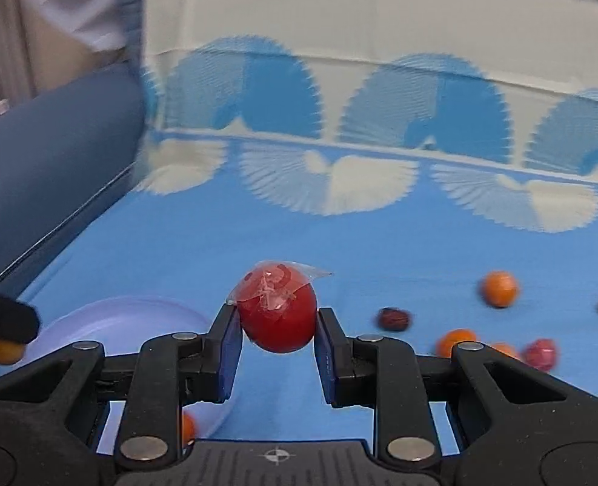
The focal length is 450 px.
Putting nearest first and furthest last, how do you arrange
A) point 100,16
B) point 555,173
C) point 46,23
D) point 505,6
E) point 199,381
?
point 199,381 < point 505,6 < point 555,173 < point 100,16 < point 46,23

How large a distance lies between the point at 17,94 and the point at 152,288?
31.81 inches

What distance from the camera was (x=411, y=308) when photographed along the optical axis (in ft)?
1.465

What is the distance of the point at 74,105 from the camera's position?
0.591 metres

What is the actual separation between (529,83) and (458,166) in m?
0.178

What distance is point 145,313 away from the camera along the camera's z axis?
16.57 inches

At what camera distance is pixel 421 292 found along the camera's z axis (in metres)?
0.464

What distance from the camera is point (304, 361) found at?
0.395 m

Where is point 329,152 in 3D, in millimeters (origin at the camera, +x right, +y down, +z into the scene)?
(48, -142, 703)

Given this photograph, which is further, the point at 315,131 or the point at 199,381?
the point at 315,131

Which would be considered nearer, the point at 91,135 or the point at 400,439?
the point at 400,439

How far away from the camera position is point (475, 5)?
583 millimetres

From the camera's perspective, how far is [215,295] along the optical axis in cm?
47.2

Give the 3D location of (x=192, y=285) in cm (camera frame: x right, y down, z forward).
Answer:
(-11.7, 4.7, 48.8)

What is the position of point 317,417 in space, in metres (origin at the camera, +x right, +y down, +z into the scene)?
(0.016, 0.139, 0.342)

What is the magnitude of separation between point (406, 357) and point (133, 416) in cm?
5.7

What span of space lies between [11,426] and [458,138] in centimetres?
70.3

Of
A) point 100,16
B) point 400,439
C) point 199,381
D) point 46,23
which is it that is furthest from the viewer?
point 46,23

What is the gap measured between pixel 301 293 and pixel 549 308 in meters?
0.399

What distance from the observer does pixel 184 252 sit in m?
0.538

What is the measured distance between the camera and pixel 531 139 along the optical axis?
25.20 inches

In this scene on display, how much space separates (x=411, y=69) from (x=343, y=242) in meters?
0.301
